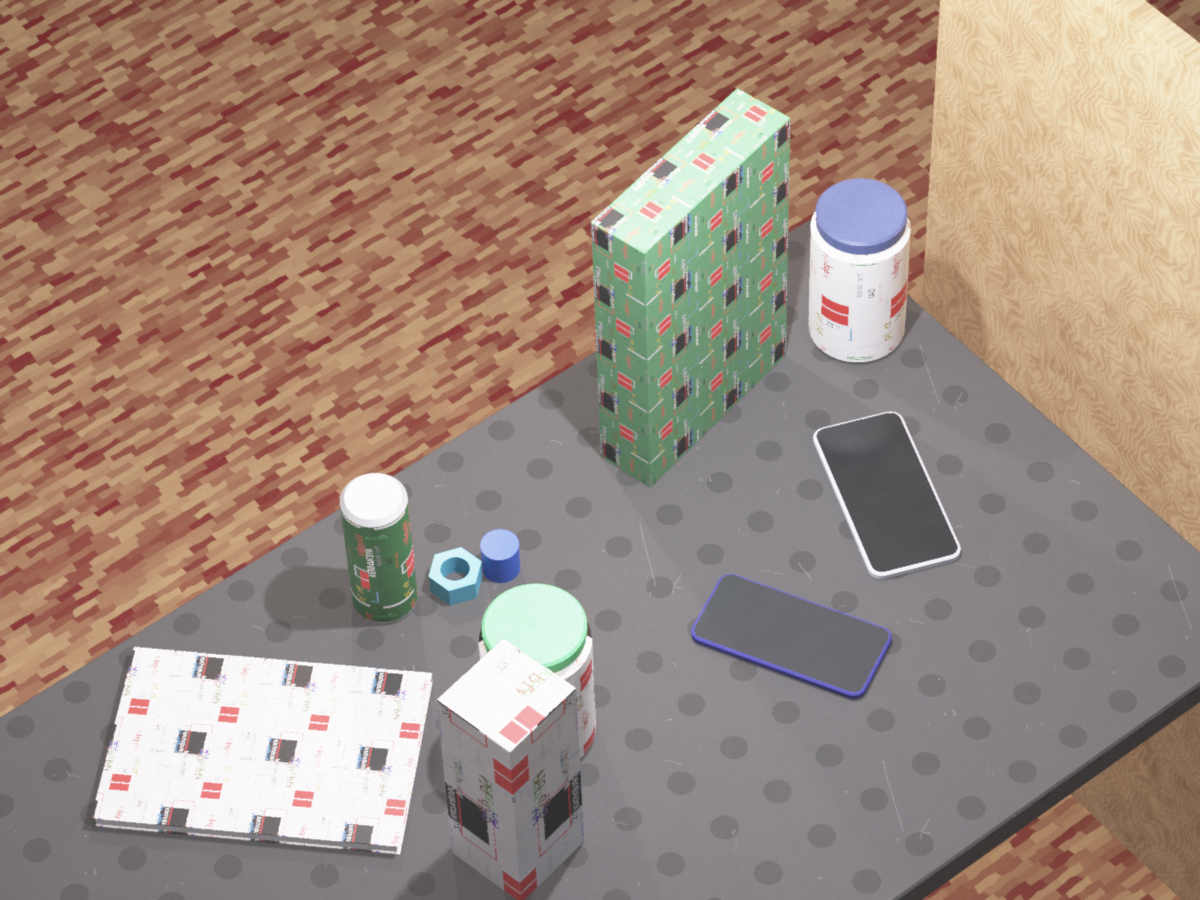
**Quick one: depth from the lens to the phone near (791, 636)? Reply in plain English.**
About 3.03 m from the camera.

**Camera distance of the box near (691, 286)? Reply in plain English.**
About 3.01 m from the camera.

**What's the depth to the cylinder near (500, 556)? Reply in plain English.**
That's 3.06 m.

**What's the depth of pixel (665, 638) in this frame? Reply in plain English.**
Roughly 3.05 m from the viewpoint.

